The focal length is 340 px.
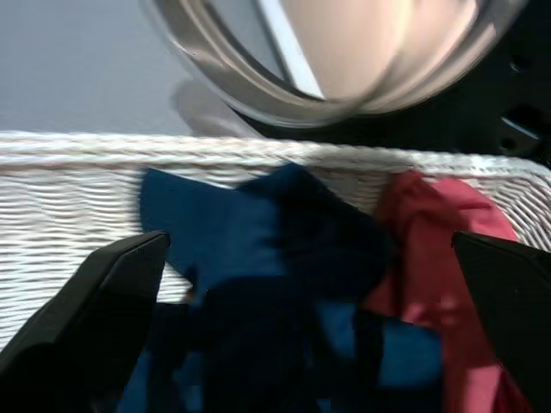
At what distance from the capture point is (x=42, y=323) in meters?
0.064

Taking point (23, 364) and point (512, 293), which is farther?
point (512, 293)

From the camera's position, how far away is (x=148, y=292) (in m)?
0.095

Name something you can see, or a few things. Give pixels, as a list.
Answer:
- red-orange garment (430, 249)

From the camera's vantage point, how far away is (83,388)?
67 mm

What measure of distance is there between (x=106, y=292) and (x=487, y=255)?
0.099 metres

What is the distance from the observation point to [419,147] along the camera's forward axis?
0.237 meters

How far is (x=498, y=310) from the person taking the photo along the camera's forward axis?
0.287 feet

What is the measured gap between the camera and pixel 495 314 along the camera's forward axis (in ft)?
0.290

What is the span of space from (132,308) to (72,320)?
2.2 cm

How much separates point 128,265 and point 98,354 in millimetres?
22

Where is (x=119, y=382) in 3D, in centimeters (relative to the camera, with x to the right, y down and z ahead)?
(-3.6, 4.1, 7.8)

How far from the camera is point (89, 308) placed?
0.069m

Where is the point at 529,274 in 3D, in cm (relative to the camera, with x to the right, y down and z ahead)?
(6.0, 1.5, 7.8)

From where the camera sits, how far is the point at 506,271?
8.5cm

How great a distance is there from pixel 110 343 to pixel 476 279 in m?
0.099
